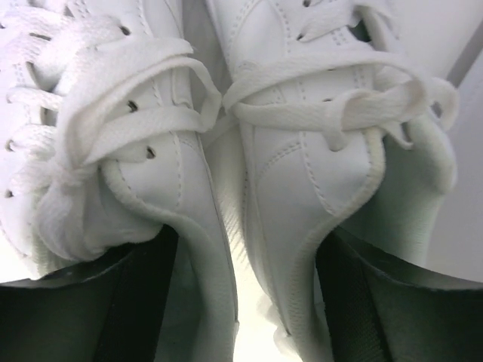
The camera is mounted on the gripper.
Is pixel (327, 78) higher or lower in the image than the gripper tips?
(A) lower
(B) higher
(B)
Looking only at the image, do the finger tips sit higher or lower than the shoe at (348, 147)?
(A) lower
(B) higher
(A)
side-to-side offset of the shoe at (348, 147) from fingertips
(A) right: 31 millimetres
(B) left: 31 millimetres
(A)
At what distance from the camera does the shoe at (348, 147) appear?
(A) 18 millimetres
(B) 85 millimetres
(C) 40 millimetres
(B)
